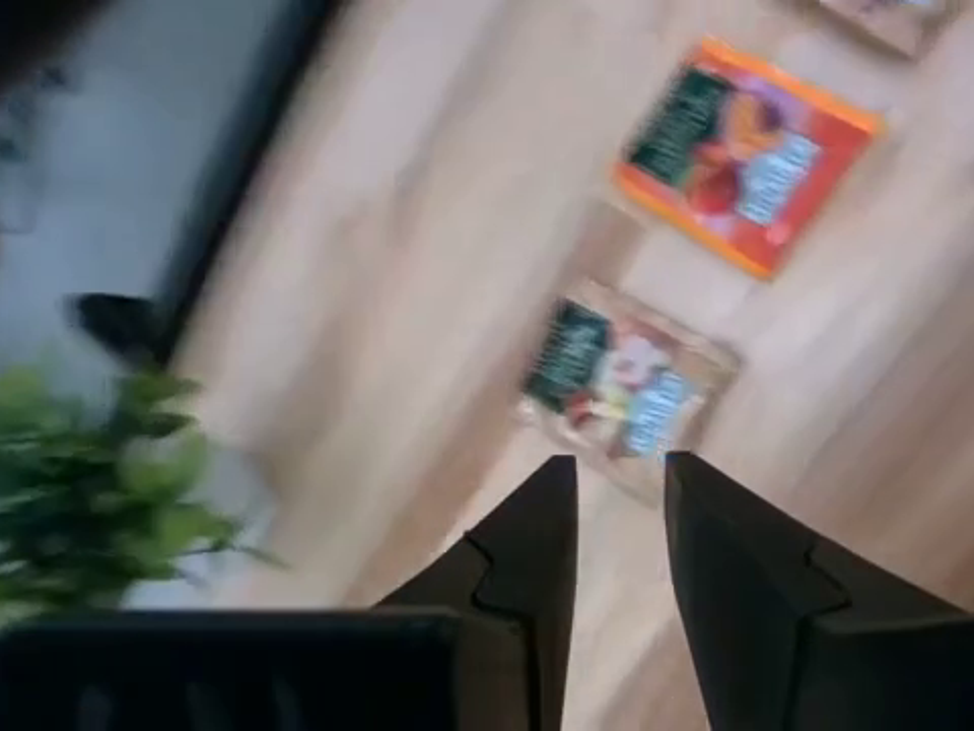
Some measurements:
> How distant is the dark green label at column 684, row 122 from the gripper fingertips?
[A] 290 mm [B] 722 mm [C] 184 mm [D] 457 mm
[C] 184 mm
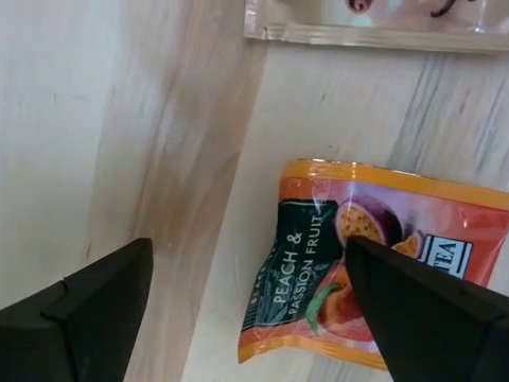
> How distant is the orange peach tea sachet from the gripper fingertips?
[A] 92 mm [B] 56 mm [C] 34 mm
[B] 56 mm
